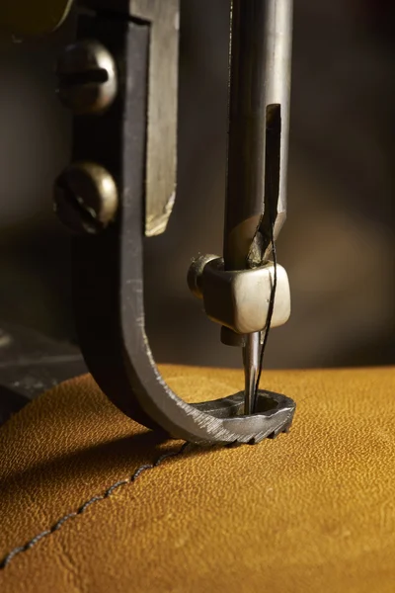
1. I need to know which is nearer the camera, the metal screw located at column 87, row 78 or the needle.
the metal screw
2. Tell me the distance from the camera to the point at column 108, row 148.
about 11.2 cm
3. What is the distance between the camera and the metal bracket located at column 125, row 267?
about 11.4 cm
